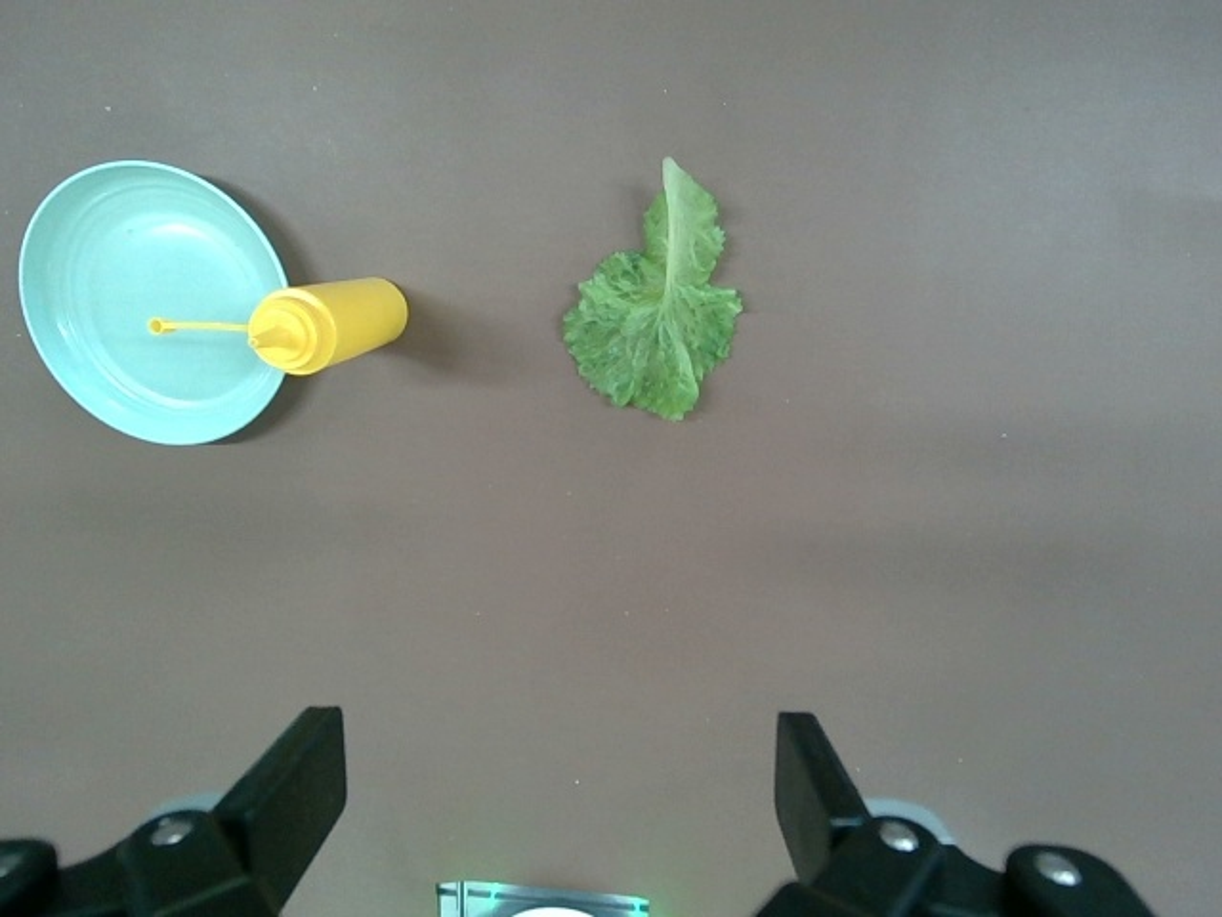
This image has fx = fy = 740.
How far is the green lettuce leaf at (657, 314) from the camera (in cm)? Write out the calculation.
Actual span ≈ 14.4 cm
Edges: (603, 394), (720, 224)
Span in the image = √((720 - 603)² + (394 - 224)²) = 206 px
Depth = focal length · actual span / span in the image = 740 · 14.4 / 206 = 51.7 cm
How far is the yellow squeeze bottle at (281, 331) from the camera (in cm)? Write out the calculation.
Actual span ≈ 4.4 cm
Edges: (273, 292), (291, 373)
Span in the image = √((291 - 273)² + (373 - 292)²) = 83 px
Depth = focal length · actual span / span in the image = 740 · 4.4 / 83 = 39.2 cm
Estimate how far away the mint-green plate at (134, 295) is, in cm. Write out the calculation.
Actual span ≈ 19.8 cm
Edges: (146, 439), (157, 162)
Span in the image = √((157 - 146)² + (439 - 162)²) = 277 px
Depth = focal length · actual span / span in the image = 740 · 19.8 / 277 = 52.9 cm
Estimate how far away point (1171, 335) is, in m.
0.516
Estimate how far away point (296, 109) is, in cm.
50.3
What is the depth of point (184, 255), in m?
0.528
